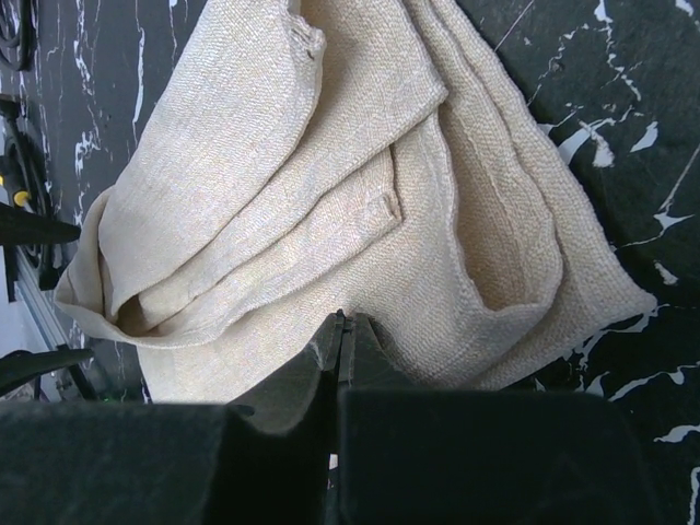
What is the depth value of the spot at (465, 53) (centimetres)? Answer in a sentence.
Answer: From the lens, the spot at (465, 53) is about 10.8 cm away.
Are the camera and the spot at (264, 202) more than 7 cm apart? (yes/no)
Answer: Yes.
I'd like to know which is nearer the camera: the spot at (26, 362) or the spot at (548, 503). Answer in a sentence.
Answer: Measured from the camera, the closer of the spot at (26, 362) and the spot at (548, 503) is the spot at (548, 503).
please estimate depth for the spot at (397, 305)
Report lengths in centimetres. Answer in a sentence.
Answer: The photo places the spot at (397, 305) at a depth of 13.2 cm.
